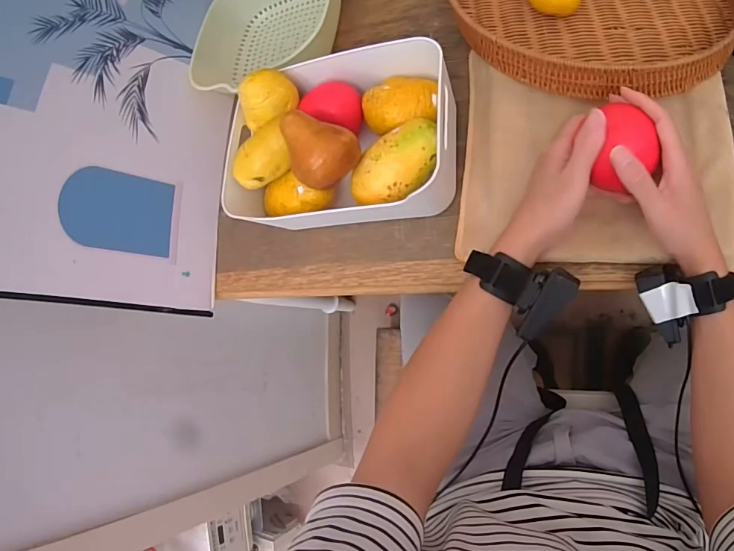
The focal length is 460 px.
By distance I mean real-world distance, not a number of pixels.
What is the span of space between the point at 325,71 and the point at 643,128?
1.095 feet

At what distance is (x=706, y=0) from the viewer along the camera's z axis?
0.365 metres

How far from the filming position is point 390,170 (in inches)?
17.04

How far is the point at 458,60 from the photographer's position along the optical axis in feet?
1.632

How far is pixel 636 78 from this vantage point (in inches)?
13.57

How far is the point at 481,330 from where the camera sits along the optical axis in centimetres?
36.8

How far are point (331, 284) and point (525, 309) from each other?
8.89 inches

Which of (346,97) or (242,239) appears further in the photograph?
(242,239)

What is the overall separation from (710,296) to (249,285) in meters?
0.509

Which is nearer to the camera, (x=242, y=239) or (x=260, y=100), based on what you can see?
(x=260, y=100)

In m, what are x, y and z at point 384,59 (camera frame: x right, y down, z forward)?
(0.008, -0.237, 0.467)

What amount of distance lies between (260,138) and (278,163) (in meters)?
0.035

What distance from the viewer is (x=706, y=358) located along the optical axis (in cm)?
30.2

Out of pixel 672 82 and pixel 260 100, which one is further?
pixel 260 100

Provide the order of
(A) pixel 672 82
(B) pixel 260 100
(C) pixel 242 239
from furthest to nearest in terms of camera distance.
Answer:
(C) pixel 242 239, (B) pixel 260 100, (A) pixel 672 82

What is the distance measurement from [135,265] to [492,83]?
0.451 metres

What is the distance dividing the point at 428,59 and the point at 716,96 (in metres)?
0.315

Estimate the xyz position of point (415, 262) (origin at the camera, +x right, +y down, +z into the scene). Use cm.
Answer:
(5.2, -1.3, 48.8)

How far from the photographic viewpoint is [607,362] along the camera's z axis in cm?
94.5

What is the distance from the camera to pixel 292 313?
113.0cm

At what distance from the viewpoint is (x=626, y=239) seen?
37.4 centimetres

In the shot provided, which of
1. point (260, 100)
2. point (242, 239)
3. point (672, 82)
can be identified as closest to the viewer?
point (672, 82)

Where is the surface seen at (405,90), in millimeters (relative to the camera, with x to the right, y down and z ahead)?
(32, -192, 451)
